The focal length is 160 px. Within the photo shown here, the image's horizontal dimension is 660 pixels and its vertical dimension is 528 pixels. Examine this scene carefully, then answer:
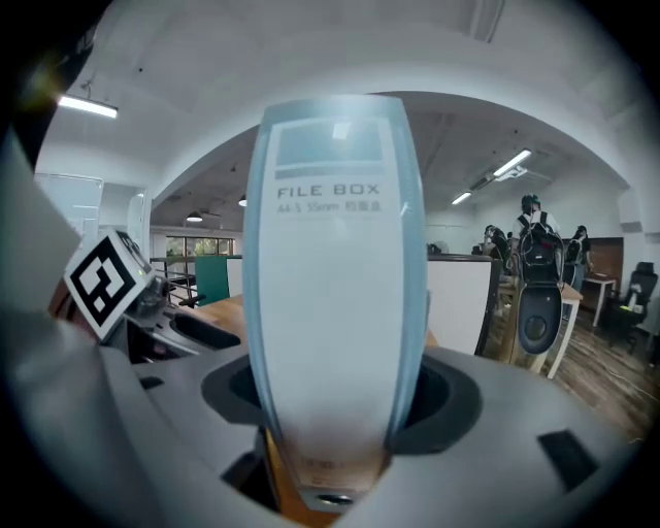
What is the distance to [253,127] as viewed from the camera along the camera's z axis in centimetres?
100.8

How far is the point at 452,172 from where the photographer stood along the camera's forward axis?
11.342ft

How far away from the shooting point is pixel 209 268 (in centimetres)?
118.6

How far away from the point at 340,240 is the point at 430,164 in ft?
15.914

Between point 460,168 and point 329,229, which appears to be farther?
point 460,168

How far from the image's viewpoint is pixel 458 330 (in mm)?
698

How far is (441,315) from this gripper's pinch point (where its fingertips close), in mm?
870

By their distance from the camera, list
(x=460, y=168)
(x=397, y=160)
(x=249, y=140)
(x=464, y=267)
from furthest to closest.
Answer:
(x=460, y=168) → (x=249, y=140) → (x=464, y=267) → (x=397, y=160)

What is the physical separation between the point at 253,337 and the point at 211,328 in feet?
0.611

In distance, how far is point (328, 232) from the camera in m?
0.058

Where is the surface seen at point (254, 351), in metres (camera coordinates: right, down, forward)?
(-0.038, 0.041, 0.061)

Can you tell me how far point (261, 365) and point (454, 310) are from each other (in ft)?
3.111

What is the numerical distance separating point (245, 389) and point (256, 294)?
5.7 cm

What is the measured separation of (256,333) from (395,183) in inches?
3.41

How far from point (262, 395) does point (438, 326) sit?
3.083 ft

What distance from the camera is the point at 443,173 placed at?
11.887ft

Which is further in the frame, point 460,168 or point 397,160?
point 460,168

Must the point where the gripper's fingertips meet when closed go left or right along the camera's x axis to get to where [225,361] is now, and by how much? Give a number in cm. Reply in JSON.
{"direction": "left", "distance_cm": 4.8}

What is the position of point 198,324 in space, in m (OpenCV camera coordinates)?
(-0.190, 0.085, 0.163)

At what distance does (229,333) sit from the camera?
0.183 meters

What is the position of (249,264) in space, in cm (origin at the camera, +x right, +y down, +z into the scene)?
(-3.8, 0.1, 6.1)

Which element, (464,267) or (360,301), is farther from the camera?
(464,267)

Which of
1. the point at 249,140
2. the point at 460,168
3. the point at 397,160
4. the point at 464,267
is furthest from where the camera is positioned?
the point at 460,168

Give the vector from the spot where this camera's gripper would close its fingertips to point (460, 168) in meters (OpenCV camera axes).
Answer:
(3.338, -2.584, 3.061)

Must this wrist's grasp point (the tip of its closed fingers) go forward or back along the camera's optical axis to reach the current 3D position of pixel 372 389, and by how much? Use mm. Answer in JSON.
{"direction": "back", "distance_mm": 49}

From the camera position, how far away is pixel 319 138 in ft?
0.192

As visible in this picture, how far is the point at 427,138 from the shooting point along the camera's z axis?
8.213ft
